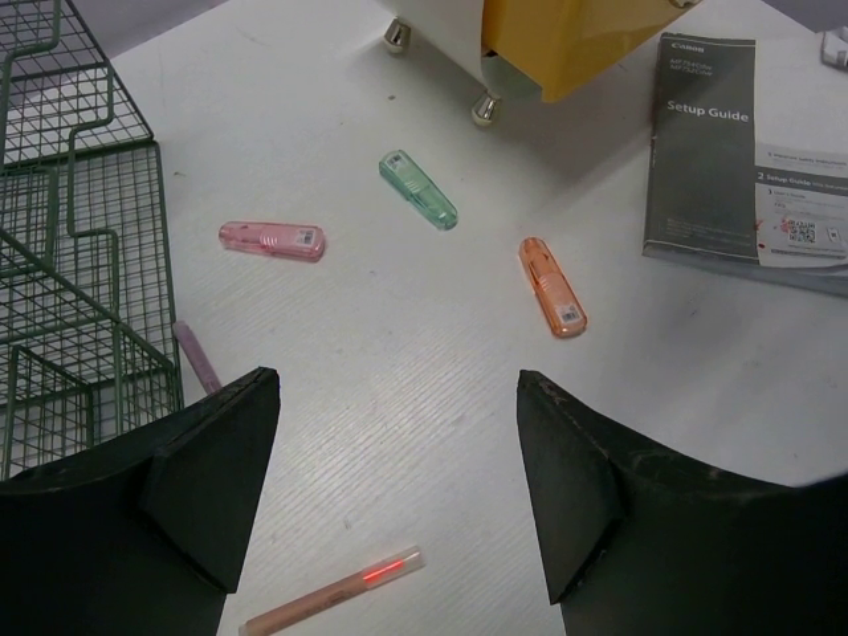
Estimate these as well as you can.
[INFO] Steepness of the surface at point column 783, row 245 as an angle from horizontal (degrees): 8
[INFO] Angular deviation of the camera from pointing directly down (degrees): 24
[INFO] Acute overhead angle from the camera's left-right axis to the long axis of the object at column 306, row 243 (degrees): 8
